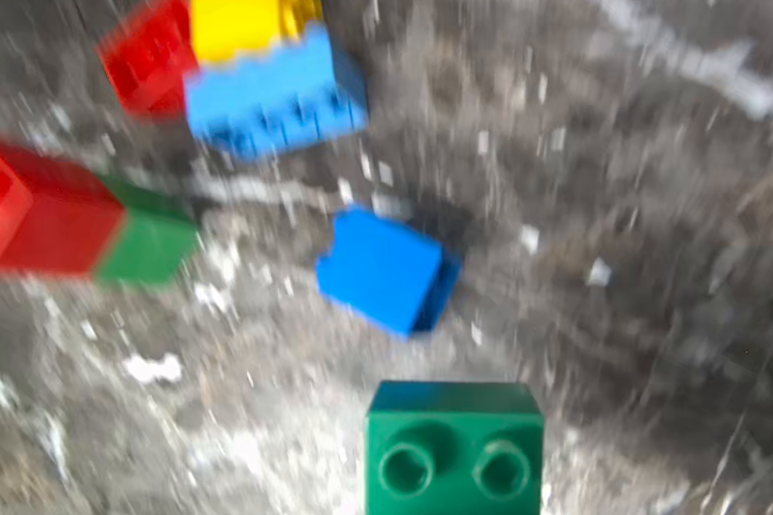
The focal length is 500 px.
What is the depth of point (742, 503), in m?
0.171
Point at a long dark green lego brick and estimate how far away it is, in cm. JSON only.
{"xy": [451, 438], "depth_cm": 8.7}
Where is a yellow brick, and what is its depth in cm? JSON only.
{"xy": [253, 1], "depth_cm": 19.2}
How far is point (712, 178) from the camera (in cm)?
17.8
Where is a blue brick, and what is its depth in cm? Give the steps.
Pixel: (283, 100)
Opposite edges: (257, 54), (295, 149)
Span in the image = sqrt((295 - 257)^2 + (149 - 54)^2) = 102 px
Physical span ≈ 3.9 cm
Distance from the camera = focal length * physical span / span in the image = 500 * 3.9 / 102 = 19.1 cm
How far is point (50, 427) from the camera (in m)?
0.248
